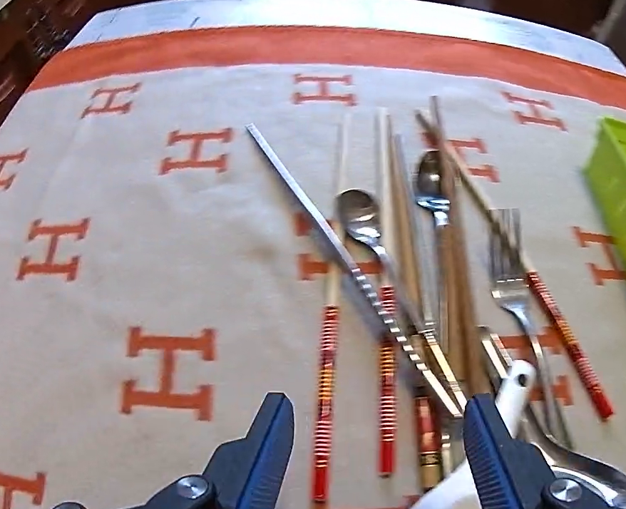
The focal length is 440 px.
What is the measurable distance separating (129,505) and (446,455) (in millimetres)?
143

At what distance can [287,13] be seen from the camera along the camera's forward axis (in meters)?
0.413

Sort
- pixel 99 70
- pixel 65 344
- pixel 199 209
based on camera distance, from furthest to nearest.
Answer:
1. pixel 99 70
2. pixel 199 209
3. pixel 65 344

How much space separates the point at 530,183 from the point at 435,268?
0.354ft

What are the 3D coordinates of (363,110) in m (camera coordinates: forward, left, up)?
(0.306, -0.034, 0.105)

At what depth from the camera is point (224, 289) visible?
0.220 meters

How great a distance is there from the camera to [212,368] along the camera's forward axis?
0.196 meters

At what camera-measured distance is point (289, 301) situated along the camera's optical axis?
21.6 centimetres

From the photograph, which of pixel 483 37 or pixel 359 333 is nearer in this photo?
pixel 359 333

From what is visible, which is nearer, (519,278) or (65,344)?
(65,344)

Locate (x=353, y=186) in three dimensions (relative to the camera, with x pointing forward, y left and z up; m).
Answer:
(0.261, -0.024, 0.041)

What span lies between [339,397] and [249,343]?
0.161 ft

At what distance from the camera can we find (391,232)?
241 millimetres

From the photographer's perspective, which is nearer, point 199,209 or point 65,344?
point 65,344

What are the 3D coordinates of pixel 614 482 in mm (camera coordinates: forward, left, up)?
(152, -142, -108)

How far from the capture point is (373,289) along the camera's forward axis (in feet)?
0.718

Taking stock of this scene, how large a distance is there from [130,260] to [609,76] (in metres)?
0.497

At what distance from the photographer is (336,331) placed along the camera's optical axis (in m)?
0.207

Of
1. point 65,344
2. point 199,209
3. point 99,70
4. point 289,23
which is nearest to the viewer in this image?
point 65,344

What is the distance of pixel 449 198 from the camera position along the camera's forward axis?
0.244 metres

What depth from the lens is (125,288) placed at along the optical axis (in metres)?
0.221

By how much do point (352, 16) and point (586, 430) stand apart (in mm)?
427

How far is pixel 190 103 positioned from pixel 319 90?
0.320 ft
